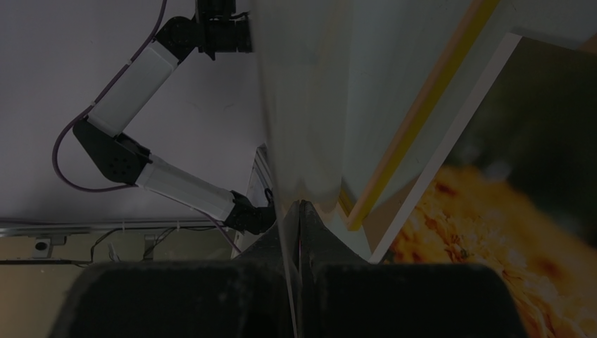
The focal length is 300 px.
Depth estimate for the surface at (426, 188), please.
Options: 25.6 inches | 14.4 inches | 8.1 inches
14.4 inches
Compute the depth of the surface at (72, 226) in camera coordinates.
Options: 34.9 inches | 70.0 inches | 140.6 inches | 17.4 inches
34.9 inches
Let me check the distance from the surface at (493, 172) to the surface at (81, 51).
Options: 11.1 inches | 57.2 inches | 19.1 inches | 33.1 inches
33.1 inches
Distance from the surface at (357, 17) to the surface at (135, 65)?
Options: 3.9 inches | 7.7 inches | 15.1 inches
15.1 inches
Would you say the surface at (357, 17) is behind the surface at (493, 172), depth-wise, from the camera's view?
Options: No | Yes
Yes
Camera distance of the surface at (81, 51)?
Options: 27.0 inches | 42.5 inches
27.0 inches
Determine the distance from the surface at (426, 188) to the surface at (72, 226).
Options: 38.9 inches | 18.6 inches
38.9 inches
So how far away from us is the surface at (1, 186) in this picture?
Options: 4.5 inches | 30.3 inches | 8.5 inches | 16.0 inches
30.3 inches
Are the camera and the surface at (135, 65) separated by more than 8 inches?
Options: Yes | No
Yes
